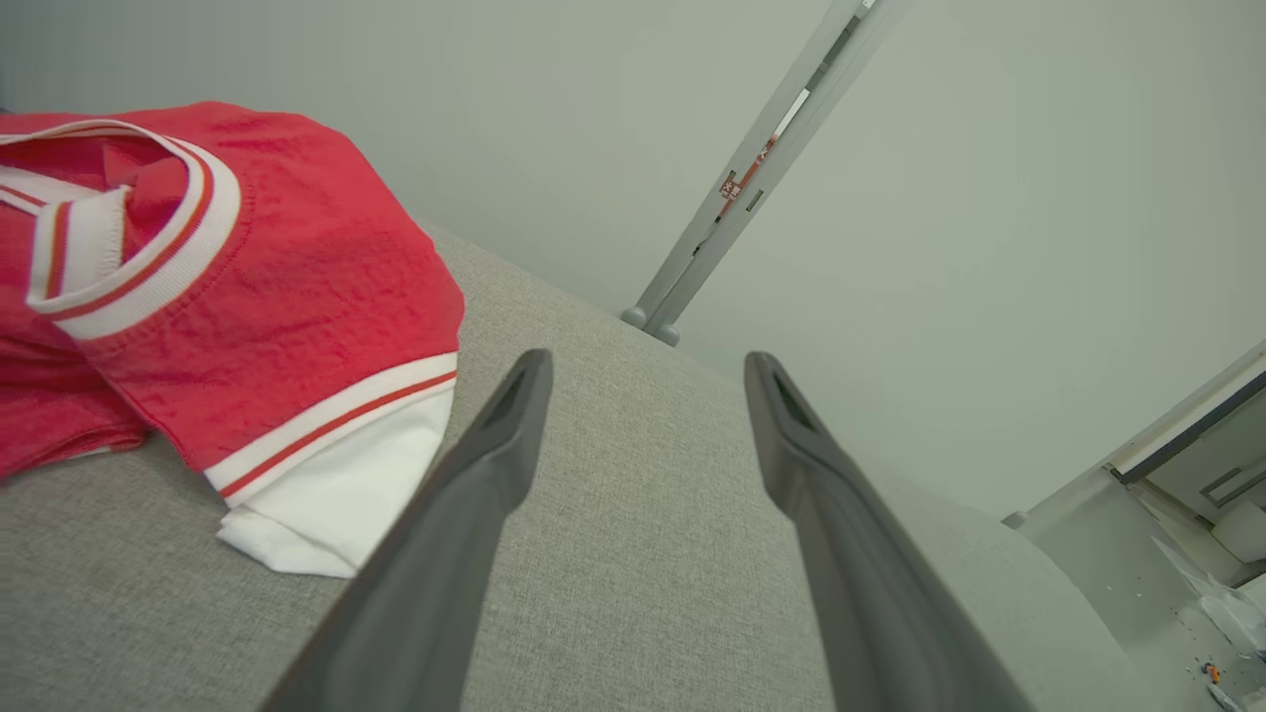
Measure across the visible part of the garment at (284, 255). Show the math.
True size ≈ 13.1 cm
Opposite edges: (118, 393), (379, 178)
Apparent size = √((379 - 118)² + (393 - 178)²) = 338 px
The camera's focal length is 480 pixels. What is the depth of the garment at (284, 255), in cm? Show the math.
Depth = focal length · true size / apparent size = 480 · 13.1 / 338 = 18.6 cm
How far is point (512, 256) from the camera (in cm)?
74.8
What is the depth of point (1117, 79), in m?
0.60
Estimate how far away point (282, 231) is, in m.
0.19
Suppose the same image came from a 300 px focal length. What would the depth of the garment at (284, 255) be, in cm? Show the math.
Depth = focal length · true size / apparent size = 300 · 13.1 / 338 = 11.6 cm
